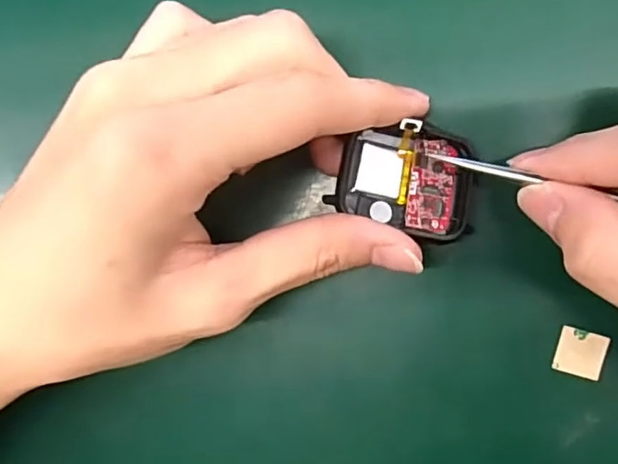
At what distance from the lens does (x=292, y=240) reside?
0.168 meters

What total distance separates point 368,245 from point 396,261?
0.010m

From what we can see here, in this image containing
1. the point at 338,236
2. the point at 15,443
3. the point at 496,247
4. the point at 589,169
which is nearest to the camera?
the point at 589,169

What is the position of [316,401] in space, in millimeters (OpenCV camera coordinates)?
(3, 62, 208)

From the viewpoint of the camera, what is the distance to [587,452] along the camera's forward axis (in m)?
0.188

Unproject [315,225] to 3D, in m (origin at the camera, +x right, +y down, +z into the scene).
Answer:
(0.002, -0.002, 0.169)

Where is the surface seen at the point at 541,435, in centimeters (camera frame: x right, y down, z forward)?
(8.0, 7.0, 19.2)

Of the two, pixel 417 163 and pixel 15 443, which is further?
pixel 15 443

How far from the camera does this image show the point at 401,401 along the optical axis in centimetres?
20.2

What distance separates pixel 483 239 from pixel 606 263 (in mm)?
57

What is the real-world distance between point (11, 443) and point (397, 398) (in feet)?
0.476

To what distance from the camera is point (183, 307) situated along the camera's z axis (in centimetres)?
16.5

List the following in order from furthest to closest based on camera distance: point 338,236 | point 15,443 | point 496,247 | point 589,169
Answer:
point 15,443, point 496,247, point 338,236, point 589,169

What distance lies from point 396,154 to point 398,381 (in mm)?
81

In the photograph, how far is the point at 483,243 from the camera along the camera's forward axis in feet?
0.639

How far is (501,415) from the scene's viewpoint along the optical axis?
0.195 m

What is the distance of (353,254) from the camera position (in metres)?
0.171

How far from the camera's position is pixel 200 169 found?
141 mm

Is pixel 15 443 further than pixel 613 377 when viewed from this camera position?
Yes

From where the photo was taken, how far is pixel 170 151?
13.6cm

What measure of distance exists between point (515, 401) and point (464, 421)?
0.019 metres

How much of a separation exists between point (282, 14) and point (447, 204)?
0.077 m
